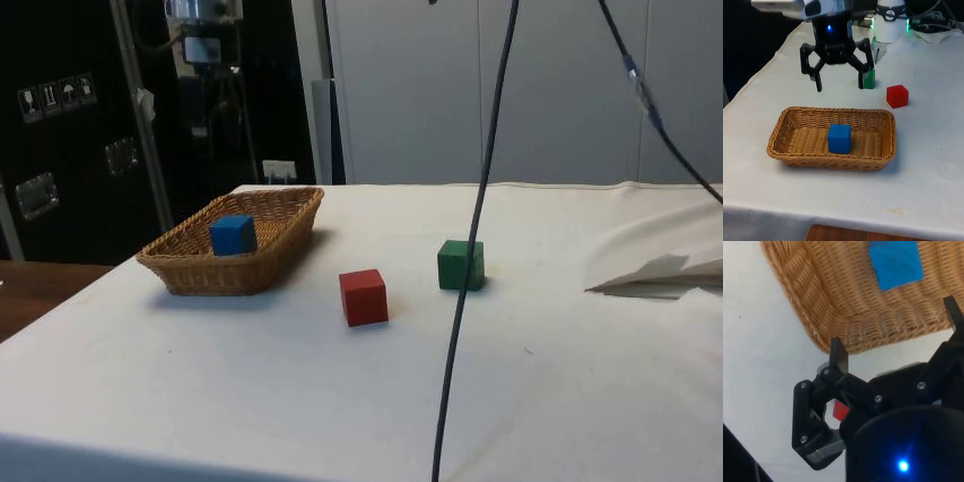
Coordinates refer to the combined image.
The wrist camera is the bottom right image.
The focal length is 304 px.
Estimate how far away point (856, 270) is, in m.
0.39
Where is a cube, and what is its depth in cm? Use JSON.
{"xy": [896, 262], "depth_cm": 31.7}
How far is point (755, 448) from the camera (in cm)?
68.1
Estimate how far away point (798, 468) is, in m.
0.72
